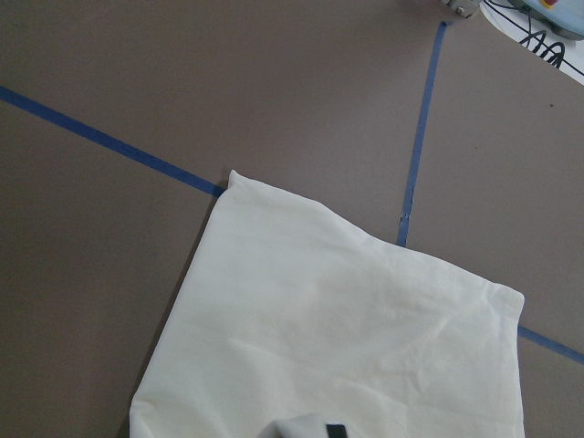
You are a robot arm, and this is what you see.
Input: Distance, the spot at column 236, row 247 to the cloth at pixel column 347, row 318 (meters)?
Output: 0.107 meters
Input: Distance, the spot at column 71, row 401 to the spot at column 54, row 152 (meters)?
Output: 0.173 meters
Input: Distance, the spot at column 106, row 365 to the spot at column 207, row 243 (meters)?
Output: 0.107 meters
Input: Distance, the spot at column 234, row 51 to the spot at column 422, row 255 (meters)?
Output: 0.262 meters
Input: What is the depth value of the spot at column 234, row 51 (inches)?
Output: 15.8 inches
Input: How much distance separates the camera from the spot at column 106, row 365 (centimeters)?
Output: 27.8 centimeters
